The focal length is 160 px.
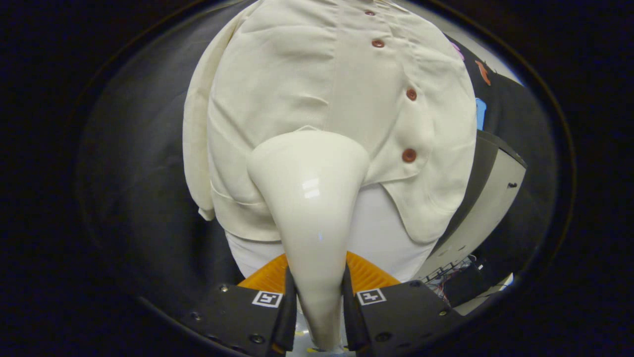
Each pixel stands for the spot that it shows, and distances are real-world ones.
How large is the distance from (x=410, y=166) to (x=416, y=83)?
4.17 inches

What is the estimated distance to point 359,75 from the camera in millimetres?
104

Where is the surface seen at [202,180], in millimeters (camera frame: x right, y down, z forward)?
(-140, -3, 148)

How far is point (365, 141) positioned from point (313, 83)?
0.074 metres

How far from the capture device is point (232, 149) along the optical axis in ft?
0.401

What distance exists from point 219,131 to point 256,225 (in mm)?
113

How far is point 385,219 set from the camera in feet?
0.566

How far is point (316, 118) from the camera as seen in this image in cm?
12.1

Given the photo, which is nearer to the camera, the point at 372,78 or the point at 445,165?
the point at 372,78

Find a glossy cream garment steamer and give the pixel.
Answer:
(312, 198)

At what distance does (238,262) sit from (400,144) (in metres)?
0.269

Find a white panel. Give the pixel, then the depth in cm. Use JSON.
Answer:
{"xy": [381, 233], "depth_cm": 17.9}

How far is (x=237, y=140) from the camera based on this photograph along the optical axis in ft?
0.398

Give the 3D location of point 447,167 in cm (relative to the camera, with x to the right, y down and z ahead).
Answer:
(15.0, -2.0, 14.6)

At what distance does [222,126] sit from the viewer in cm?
11.4

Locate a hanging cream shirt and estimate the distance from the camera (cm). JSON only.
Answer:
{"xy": [277, 89], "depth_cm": 10.6}

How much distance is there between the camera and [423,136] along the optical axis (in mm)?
132

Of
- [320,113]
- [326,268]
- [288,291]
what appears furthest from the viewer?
[320,113]

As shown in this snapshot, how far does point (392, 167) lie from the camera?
0.147m

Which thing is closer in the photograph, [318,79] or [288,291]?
[288,291]
